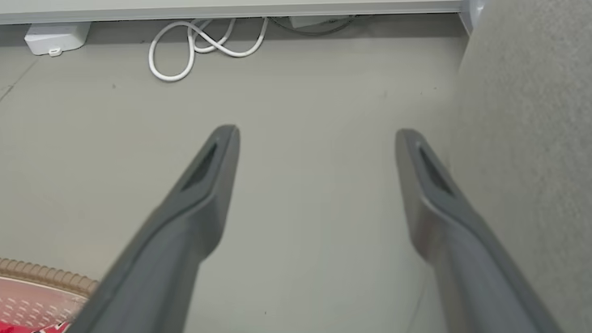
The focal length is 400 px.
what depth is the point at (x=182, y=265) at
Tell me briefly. The point at (x=182, y=265) sits about 3.0 in away.
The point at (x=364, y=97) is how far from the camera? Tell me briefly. Close to 22.4 in.
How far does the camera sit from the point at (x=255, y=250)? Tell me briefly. It's roughly 17.7 in from the lens.
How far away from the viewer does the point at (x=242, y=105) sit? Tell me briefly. Approximately 22.9 in.
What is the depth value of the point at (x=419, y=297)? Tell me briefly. 15.8 in.
